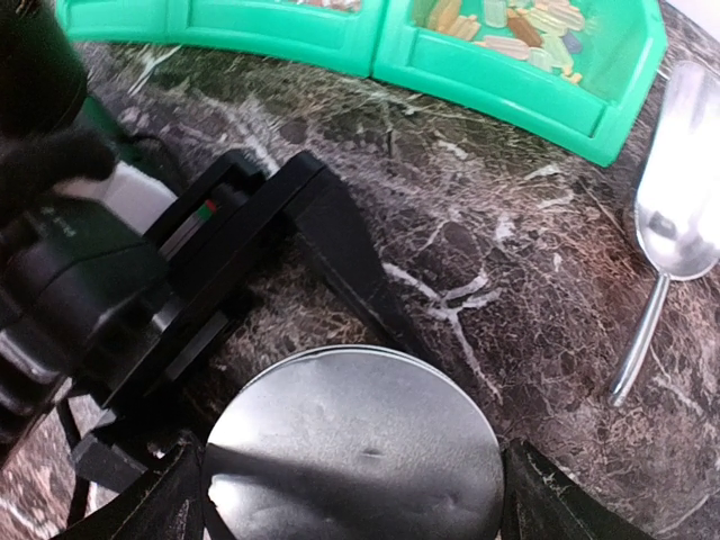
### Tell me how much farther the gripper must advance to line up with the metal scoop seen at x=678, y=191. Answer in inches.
3

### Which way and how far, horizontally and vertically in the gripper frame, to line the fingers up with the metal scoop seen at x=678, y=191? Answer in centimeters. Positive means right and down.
(16, -6)

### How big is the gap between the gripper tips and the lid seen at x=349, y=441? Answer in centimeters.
1

